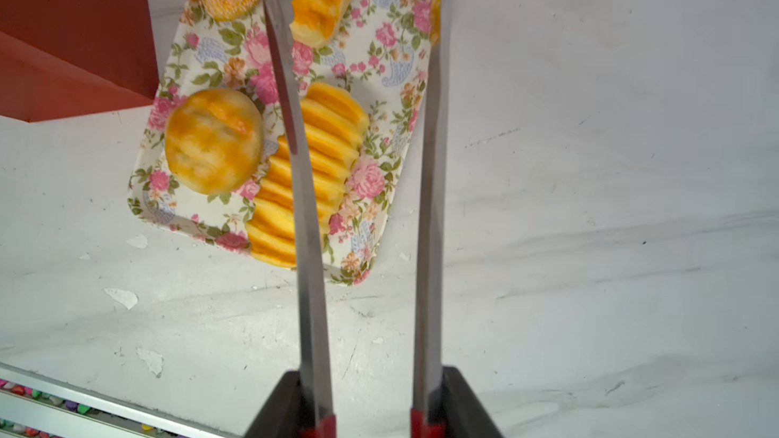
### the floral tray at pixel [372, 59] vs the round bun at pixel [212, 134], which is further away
floral tray

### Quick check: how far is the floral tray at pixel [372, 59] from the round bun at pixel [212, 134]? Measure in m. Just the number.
0.150

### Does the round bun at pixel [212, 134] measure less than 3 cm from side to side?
no

